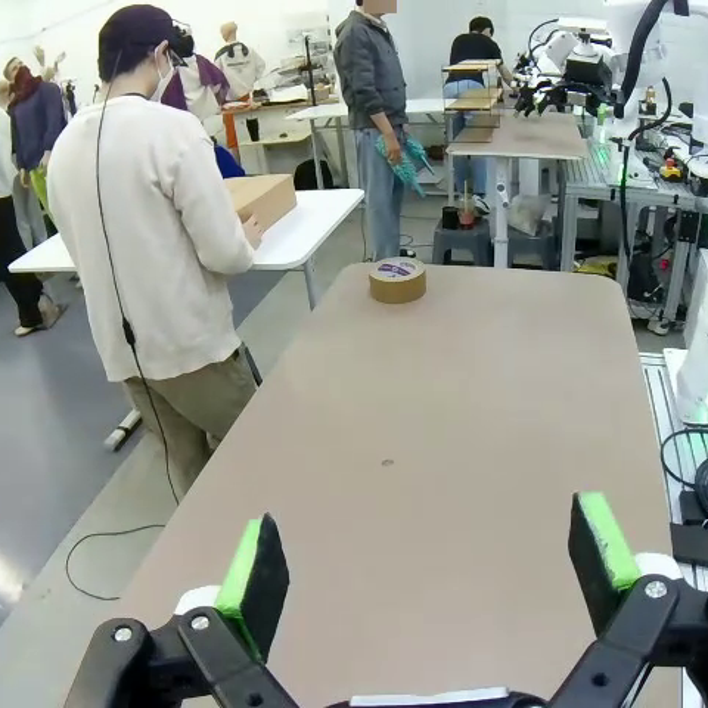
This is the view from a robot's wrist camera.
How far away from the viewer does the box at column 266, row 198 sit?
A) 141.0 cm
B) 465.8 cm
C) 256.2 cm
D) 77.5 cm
A
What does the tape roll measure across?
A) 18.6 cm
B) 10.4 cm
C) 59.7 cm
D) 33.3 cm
B
